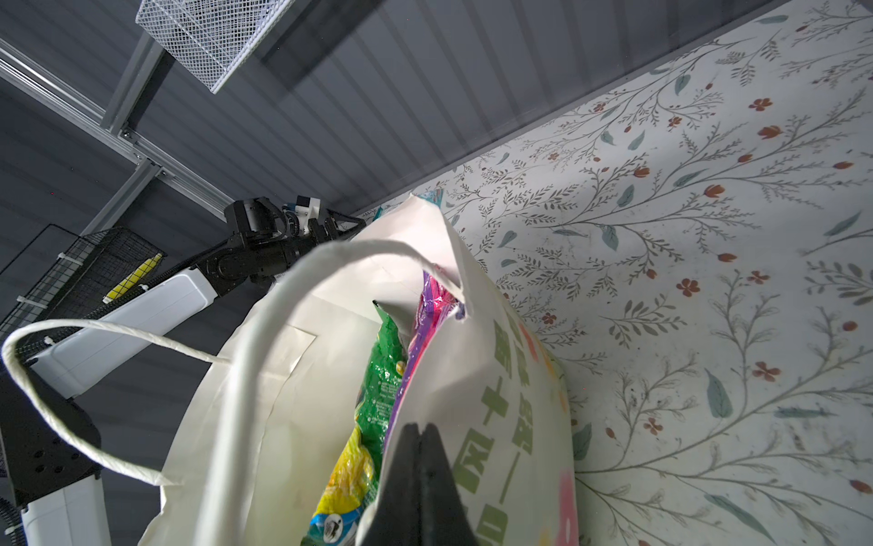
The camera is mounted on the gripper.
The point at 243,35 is 14.3 inches above the table.
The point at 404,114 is 4.7 inches above the table.
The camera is 13.4 inches above the table.
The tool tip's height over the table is 10.1 inches.
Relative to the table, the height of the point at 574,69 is 1.1 inches.
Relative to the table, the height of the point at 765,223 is 0.0 inches.
